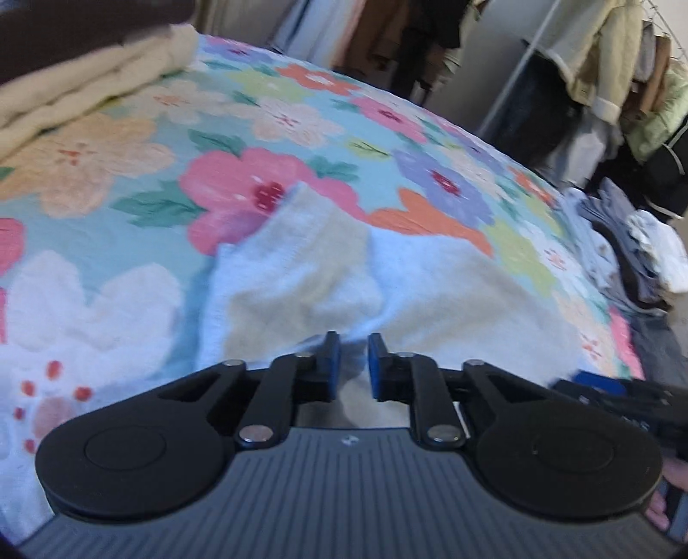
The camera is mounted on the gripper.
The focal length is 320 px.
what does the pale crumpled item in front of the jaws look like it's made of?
It looks like soft fabric.
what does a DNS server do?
Translates domain names into IP addresses
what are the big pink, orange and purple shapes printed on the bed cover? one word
Flowers
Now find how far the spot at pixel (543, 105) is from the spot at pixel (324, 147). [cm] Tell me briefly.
Just about 107.8 cm.
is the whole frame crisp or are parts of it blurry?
Parts are blurry, and the image looks a bit soft overall.
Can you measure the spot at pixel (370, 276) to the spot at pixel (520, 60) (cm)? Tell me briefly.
Around 128.2 cm.
